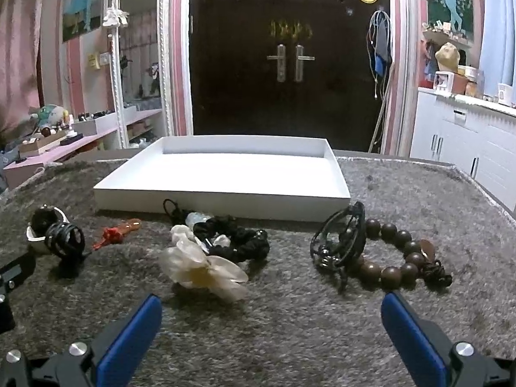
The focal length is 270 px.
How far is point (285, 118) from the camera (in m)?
1.860
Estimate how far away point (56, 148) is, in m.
1.168
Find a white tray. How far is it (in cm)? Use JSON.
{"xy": [263, 177], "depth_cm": 40.6}
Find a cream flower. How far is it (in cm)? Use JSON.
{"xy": [186, 263], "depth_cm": 18.7}
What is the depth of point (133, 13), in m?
1.262
